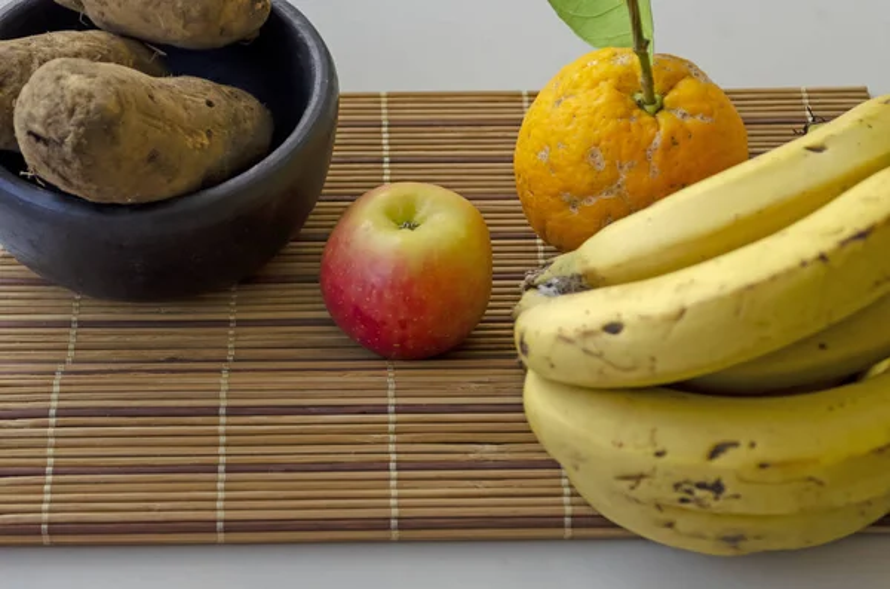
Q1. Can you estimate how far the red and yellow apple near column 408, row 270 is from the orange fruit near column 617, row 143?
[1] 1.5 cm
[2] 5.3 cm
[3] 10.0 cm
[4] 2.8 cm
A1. 3

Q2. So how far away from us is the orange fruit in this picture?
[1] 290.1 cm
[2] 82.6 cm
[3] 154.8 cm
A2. 2

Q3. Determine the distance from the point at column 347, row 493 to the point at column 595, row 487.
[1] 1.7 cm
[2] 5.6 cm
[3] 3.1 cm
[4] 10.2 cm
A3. 4

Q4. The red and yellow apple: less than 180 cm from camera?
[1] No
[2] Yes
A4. 2

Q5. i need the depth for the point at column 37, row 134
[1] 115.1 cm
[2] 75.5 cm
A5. 2

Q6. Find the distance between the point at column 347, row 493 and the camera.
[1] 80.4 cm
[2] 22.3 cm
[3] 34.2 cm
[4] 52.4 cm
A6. 1

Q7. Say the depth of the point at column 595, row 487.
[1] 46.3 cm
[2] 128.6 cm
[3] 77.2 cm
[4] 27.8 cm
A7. 3

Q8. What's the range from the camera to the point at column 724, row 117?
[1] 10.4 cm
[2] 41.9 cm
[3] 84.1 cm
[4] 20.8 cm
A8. 3

